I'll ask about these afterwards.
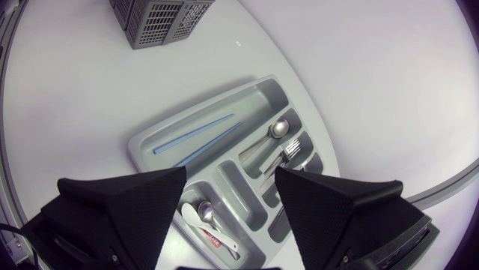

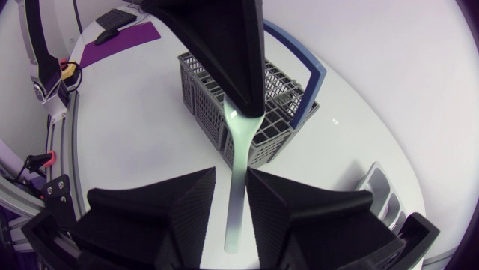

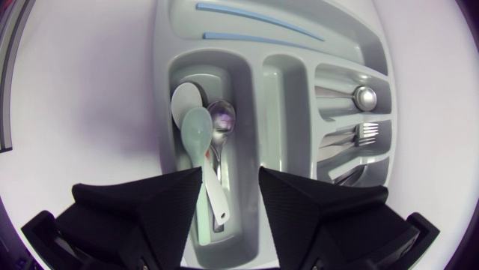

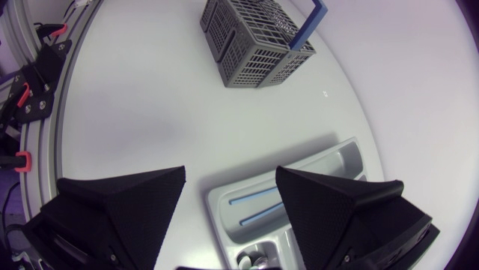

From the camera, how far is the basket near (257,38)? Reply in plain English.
In camera coordinates, the basket near (257,38) has a depth of 21.4 centimetres.
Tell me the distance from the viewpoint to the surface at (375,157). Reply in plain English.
The estimated depth of the surface at (375,157) from the camera is 46.5 centimetres.
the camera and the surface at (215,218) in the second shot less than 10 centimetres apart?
no
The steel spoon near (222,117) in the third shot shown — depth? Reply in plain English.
The steel spoon near (222,117) in the third shot shown is at a depth of 13.5 centimetres.
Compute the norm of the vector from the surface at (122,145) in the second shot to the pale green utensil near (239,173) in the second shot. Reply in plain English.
The distance separating the surface at (122,145) in the second shot and the pale green utensil near (239,173) in the second shot is roughly 29.0 centimetres.
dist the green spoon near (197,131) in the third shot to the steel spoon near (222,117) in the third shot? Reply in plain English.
Going straight from the green spoon near (197,131) in the third shot to the steel spoon near (222,117) in the third shot covers 2.7 centimetres.
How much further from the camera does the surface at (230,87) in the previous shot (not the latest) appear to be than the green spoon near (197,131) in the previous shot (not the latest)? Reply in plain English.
The surface at (230,87) in the previous shot (not the latest) is farther from the camera than the green spoon near (197,131) in the previous shot (not the latest) by 2.5 centimetres.
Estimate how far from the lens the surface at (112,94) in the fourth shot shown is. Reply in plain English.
Along the camera's viewing axis, the surface at (112,94) in the fourth shot shown is 22.0 centimetres out.
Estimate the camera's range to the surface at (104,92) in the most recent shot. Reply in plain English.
The depth of the surface at (104,92) in the most recent shot is 21.5 centimetres.
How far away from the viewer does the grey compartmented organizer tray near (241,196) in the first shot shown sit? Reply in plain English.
The depth of the grey compartmented organizer tray near (241,196) in the first shot shown is 26.8 centimetres.
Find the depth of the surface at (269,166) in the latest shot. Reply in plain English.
The distance from the camera to the surface at (269,166) in the latest shot is 28.0 centimetres.
